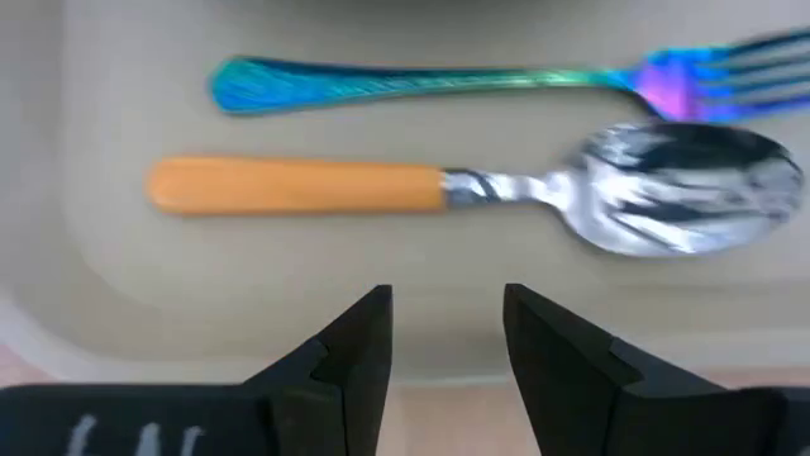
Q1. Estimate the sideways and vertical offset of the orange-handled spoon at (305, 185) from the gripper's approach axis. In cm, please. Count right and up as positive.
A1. -4.3, 2.3

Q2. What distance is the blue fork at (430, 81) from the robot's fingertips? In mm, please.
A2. 73

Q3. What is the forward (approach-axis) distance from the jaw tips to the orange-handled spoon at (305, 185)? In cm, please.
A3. 3.2

